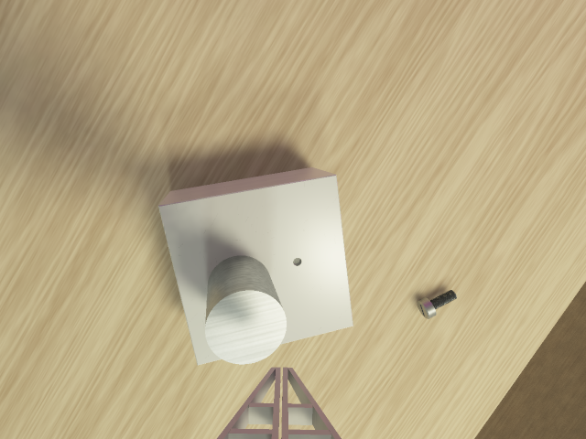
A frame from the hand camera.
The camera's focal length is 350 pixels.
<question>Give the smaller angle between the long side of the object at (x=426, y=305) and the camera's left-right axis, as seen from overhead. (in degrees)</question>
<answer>22 deg</answer>
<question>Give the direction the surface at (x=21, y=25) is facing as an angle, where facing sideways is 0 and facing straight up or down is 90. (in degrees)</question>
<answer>90 deg</answer>
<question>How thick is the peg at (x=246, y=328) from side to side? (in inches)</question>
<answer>1.3 inches</answer>
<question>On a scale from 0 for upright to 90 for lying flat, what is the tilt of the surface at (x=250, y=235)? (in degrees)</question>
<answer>90 deg</answer>
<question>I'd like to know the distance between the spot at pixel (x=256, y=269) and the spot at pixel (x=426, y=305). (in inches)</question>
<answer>6.0 inches</answer>
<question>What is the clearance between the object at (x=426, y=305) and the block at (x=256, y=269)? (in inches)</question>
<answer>2.8 inches</answer>
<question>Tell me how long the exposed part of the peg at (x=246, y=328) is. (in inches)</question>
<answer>1.8 inches</answer>
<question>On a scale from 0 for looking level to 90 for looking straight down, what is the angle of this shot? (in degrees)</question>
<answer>72 deg</answer>
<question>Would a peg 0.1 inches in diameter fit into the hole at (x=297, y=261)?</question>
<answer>Yes</answer>
